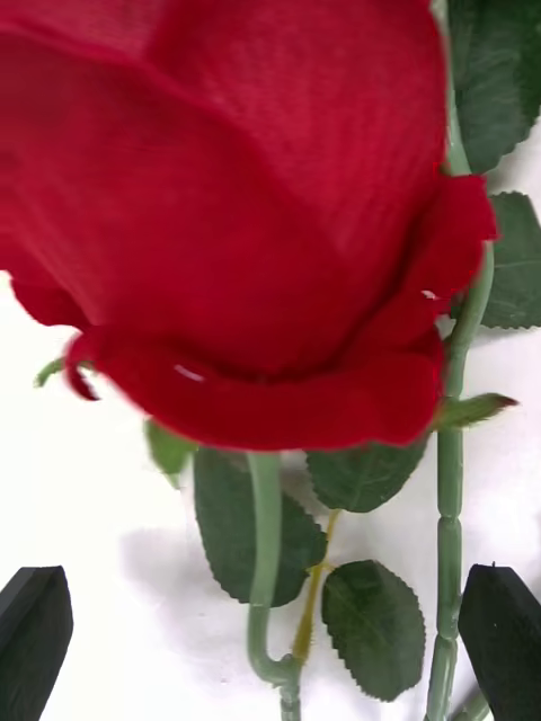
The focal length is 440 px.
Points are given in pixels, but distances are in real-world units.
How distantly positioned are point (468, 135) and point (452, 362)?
0.055 m

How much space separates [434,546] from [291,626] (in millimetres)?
51

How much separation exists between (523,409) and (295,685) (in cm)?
11.2

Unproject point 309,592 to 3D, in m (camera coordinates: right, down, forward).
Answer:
(0.013, 0.071, 0.135)

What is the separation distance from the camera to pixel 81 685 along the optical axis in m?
0.139

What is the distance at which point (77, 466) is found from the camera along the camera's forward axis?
12.2cm

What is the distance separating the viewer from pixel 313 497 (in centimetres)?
12.7

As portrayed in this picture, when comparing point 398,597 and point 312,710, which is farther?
point 312,710

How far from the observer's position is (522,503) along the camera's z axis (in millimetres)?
133

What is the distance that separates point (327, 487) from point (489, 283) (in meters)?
0.062

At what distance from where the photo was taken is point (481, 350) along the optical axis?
0.121 metres

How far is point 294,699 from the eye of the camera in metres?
0.142

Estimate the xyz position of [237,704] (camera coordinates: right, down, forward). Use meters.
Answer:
(-0.010, 0.114, 0.144)

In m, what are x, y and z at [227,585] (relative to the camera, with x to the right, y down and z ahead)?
(-0.011, 0.059, 0.114)

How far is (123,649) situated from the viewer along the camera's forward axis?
0.137 metres

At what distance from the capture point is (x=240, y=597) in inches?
4.51

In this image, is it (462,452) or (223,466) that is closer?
(223,466)

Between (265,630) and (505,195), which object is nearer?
(505,195)

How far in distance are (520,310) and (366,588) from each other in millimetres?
82

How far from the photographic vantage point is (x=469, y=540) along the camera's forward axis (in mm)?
135
